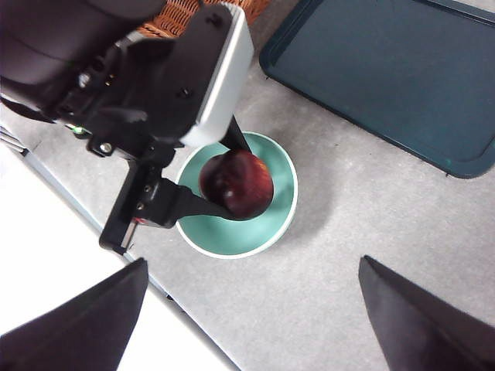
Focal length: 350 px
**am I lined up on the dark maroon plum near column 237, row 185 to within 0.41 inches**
No.

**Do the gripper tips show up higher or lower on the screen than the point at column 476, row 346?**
Higher.

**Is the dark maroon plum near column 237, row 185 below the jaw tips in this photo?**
No.

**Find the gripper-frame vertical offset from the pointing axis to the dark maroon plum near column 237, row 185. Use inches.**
Down by 0.8 inches.

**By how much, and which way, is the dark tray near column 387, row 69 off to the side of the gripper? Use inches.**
Right by 5.4 inches.

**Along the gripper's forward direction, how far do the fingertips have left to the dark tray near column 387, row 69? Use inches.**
Roughly 10.8 inches.

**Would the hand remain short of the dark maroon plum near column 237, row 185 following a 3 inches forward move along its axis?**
Yes.

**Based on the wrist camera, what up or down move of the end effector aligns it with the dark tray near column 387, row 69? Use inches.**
Up by 2.0 inches.

